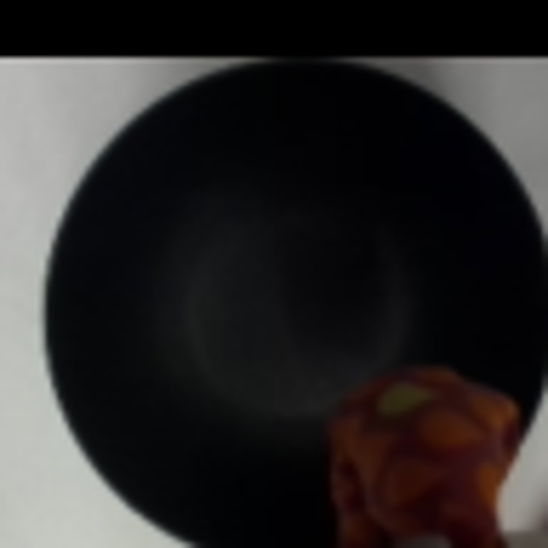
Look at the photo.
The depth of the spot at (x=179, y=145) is 0.260 m.
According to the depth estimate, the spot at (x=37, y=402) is 0.304 m from the camera.
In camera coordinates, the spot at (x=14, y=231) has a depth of 0.304 m.
